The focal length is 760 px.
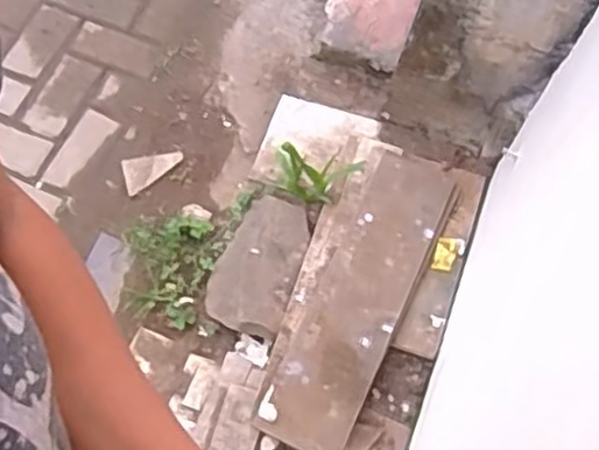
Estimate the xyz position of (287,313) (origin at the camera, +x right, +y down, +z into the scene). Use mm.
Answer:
(-23, 163, 1422)

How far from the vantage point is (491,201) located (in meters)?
1.39

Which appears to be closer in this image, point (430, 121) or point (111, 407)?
point (111, 407)

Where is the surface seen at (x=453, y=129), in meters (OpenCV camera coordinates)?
(0.322, -0.198, 1.577)

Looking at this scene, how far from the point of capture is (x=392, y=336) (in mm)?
1407

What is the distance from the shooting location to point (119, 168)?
163.2cm

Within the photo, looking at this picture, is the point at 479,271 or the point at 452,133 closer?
the point at 479,271

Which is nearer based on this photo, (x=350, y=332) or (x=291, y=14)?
(x=350, y=332)

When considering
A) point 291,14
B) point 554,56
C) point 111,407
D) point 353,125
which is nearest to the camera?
point 111,407

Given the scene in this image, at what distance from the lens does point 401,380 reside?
1.40 meters

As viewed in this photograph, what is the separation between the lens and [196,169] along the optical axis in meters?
1.64

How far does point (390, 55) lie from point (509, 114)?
1.111ft

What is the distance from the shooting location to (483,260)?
55.13 inches

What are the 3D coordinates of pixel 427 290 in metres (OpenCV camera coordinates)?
(0.241, 0.124, 1.444)

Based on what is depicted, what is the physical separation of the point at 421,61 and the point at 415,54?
0.02 meters

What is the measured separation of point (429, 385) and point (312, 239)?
349 millimetres

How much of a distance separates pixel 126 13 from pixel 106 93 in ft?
0.79

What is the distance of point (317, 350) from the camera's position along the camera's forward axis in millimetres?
1362

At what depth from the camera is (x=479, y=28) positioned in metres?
1.31

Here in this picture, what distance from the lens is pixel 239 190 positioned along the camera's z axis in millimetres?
1623

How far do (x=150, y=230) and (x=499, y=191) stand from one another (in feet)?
2.29

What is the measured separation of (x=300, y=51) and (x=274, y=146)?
25.5 cm

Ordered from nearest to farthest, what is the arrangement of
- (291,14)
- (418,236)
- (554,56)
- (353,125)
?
(554,56) → (418,236) → (353,125) → (291,14)
